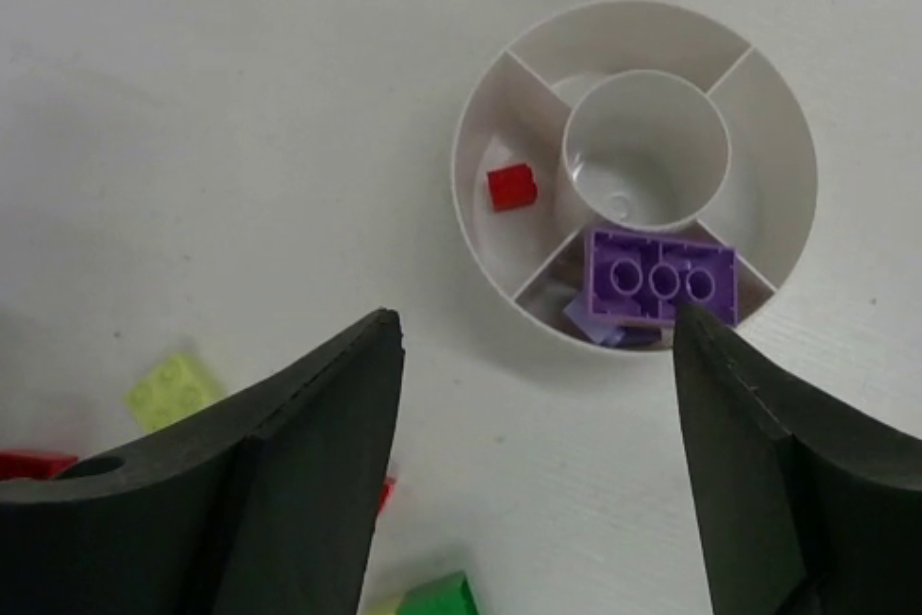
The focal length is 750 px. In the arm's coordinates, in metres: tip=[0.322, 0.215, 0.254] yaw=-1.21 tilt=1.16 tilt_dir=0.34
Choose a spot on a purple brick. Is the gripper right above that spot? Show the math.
Purple brick: pixel (660, 278)
Where the gripper would land: (535, 394)
Gap right in the image ≈ 0.046 m
Gap up in the image ≈ 0.035 m
Image right, in the arm's axes = (cos(yaw), sin(yaw)) = (cos(-1.21), sin(-1.21)) = (0.353, -0.936)
Image up, in the arm's axes = (-sin(yaw), cos(yaw)) = (0.936, 0.353)
Move = gap right * image right + gap up * image up = 0.046 * (0.353, -0.936) + 0.035 * (0.936, 0.353) = (0.049, -0.031) m
Target = tip + move = (0.322, 0.215) + (0.049, -0.031) = (0.371, 0.184) m
Distance to move = sqrt(0.049^2 + (-0.031)^2) = 0.058 m
Lined up (within 0.02 m)? 0.058 >= 0.02, so no
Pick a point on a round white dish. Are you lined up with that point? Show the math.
Round white dish: pixel (621, 44)
Where the gripper would land: (535, 394)
Gap right in the image ≈ 0.037 m
Gap up in the image ≈ 0.144 m
Image right, in the arm's axes = (cos(yaw), sin(yaw)) = (cos(-1.21), sin(-1.21)) = (0.353, -0.936)
Image up, in the arm's axes = (-sin(yaw), cos(yaw)) = (0.936, 0.353)
Move = gap right * image right + gap up * image up = 0.037 * (0.353, -0.936) + 0.144 * (0.936, 0.353) = (0.148, 0.016) m
Target = tip + move = (0.322, 0.215) + (0.148, 0.016) = (0.470, 0.231) m
Distance to move = sqrt(0.148^2 + 0.016^2) = 0.149 m
Lined up (within 0.02 m)? 0.149 >= 0.02, so no
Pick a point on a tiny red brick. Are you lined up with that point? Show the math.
Tiny red brick: pixel (510, 187)
Where the gripper would land: (535, 394)
Gap right in the image ≈ -0.012 m
Gap up in the image ≈ 0.091 m
Image right, in the arm's axes = (cos(yaw), sin(yaw)) = (cos(-1.21), sin(-1.21)) = (0.353, -0.936)
Image up, in the arm's axes = (-sin(yaw), cos(yaw)) = (0.936, 0.353)
Move = gap right * image right + gap up * image up = -0.012 * (0.353, -0.936) + 0.091 * (0.936, 0.353) = (0.081, 0.043) m
Target = tip + move = (0.322, 0.215) + (0.081, 0.043) = (0.403, 0.258) m
Distance to move = sqrt(0.081^2 + 0.043^2) = 0.092 m
Lined up (within 0.02 m)? 0.092 >= 0.02, so no
